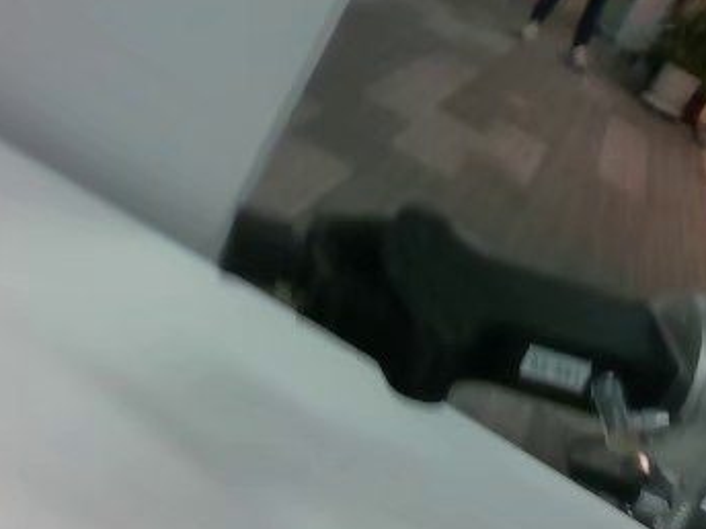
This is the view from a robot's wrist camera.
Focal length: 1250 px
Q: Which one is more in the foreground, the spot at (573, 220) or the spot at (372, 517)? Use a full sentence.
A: Of the spot at (573, 220) and the spot at (372, 517), nearest the camera position is the spot at (372, 517).
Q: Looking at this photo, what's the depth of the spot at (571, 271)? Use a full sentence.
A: The distance from the camera to the spot at (571, 271) comes out to 3.38 m.
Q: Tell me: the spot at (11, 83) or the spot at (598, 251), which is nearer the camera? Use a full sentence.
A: Of the spot at (598, 251) and the spot at (11, 83), the one nearer the lens is the spot at (11, 83).
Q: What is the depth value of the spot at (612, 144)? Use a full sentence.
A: The spot at (612, 144) lies at roughly 5.29 m from the camera.
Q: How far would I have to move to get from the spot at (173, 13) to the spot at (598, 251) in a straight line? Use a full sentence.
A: The vector from the spot at (173, 13) to the spot at (598, 251) has a length of 3.14 m.
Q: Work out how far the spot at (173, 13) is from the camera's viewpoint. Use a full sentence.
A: In this image, the depth of the spot at (173, 13) is roughly 0.66 m.
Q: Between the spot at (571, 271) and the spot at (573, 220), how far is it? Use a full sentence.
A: The estimated distance from the spot at (571, 271) to the spot at (573, 220) is 0.52 m.
